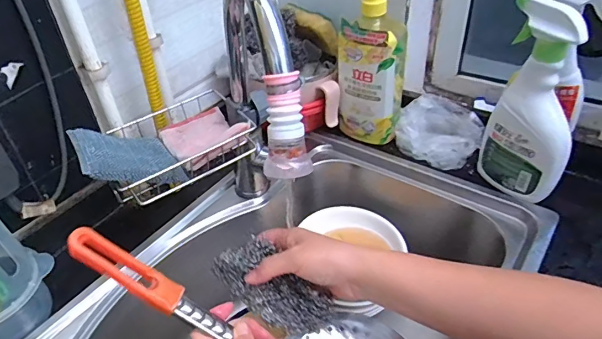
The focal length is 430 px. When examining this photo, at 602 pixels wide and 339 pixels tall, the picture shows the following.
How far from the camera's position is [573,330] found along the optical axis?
0.323 metres

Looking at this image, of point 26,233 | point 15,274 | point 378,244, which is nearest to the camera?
point 15,274

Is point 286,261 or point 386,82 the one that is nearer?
point 286,261

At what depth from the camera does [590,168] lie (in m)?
0.629

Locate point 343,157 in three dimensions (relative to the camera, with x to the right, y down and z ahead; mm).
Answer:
(67, -19, 697)

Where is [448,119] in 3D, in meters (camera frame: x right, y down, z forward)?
(0.229, -0.079, 0.699)

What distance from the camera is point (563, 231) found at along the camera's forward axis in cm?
55.5

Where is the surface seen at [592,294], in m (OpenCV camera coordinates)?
(0.208, 0.090, 0.331)

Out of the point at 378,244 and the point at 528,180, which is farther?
the point at 378,244

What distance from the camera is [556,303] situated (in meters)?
0.330

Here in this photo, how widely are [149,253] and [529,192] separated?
511mm

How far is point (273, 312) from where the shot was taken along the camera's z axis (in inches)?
16.33

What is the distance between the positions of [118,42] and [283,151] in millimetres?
346

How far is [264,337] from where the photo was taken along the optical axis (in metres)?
0.402

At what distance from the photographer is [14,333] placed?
1.565 feet

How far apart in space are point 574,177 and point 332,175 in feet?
1.110

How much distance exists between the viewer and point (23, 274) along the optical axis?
450 mm

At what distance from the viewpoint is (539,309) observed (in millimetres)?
334

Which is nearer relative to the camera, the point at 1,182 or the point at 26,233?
the point at 1,182

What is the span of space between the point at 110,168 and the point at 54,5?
21.2cm

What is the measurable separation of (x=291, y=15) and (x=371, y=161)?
27.8 centimetres

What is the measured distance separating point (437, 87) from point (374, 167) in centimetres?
25.4

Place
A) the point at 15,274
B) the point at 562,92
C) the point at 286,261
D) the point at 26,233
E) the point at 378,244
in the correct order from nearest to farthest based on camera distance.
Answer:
the point at 286,261
the point at 15,274
the point at 26,233
the point at 562,92
the point at 378,244
